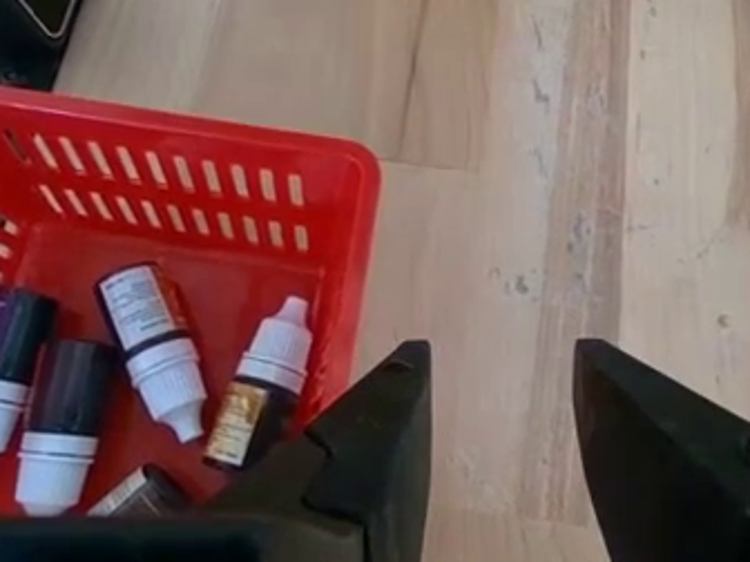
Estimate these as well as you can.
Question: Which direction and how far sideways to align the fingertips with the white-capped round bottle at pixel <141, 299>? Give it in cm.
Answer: left 8.7 cm

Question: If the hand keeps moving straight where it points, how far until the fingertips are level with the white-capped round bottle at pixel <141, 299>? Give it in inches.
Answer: 3.0 in

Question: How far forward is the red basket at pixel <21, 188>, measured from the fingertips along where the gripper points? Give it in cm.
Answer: 9.0 cm

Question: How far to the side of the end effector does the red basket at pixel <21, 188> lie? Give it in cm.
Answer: left 12.1 cm

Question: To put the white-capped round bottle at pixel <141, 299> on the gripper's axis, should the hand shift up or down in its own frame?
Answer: down

